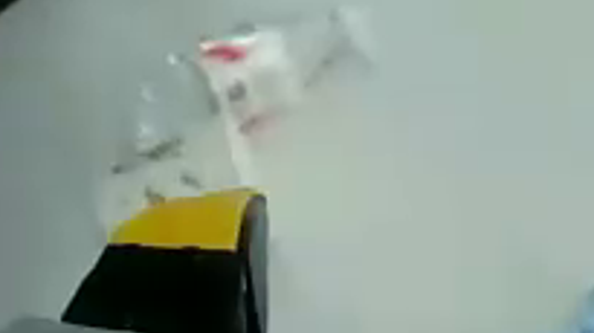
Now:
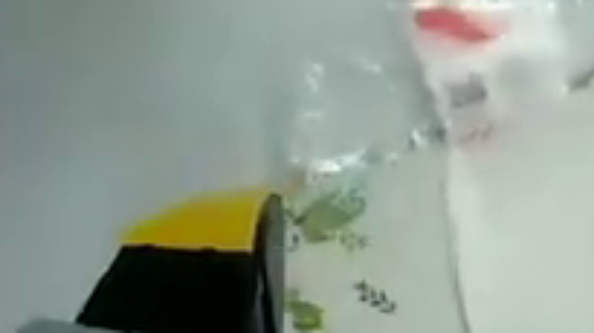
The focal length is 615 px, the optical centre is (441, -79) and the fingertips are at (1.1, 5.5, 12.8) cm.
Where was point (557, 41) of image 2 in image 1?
[301, 90]
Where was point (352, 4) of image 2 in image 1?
[169, 63]
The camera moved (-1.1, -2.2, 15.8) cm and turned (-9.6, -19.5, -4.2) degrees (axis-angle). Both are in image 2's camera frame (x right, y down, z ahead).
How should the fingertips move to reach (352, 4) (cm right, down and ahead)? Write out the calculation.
In image 1: (169, 63)
Lens distortion: too large to triangulate
Depth ~ 32.2 cm
Right of the camera ~ -4.8 cm
Down from the camera ~ 4.4 cm
From the fingertips = (right, down, depth) - fingertips = (-4.8, 4.4, 32.2) - (1.1, 5.5, 12.8) = (-5.9, -1.1, 19.4) cm
Between the fingers? no
